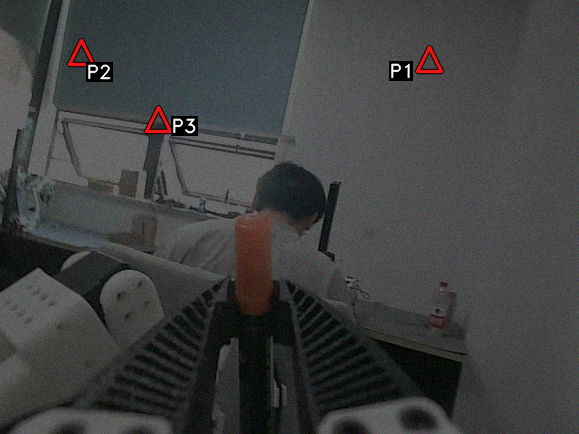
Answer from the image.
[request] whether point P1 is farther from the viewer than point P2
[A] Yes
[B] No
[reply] B
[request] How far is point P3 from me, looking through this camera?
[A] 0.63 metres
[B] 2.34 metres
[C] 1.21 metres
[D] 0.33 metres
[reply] B
